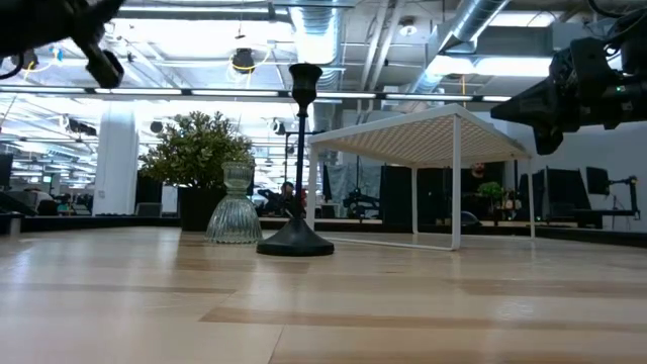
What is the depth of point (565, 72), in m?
0.444
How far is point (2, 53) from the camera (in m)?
0.359
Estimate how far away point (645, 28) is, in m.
0.394
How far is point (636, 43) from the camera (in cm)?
40.1
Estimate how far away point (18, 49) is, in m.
0.355
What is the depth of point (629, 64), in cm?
41.9
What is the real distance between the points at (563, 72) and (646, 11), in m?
0.098
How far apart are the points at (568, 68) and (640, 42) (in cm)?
7.2
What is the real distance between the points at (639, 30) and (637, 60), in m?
0.034
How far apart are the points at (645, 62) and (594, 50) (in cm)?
11.1
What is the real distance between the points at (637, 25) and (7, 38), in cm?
71.7
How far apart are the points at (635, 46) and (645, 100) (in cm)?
7.3
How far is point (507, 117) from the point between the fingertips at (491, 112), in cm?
2.3
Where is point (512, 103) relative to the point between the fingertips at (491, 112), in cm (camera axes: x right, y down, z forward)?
1.9, -0.9, -1.6
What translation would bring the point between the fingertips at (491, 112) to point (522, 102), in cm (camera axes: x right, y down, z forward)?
2.9, -0.9, -2.3
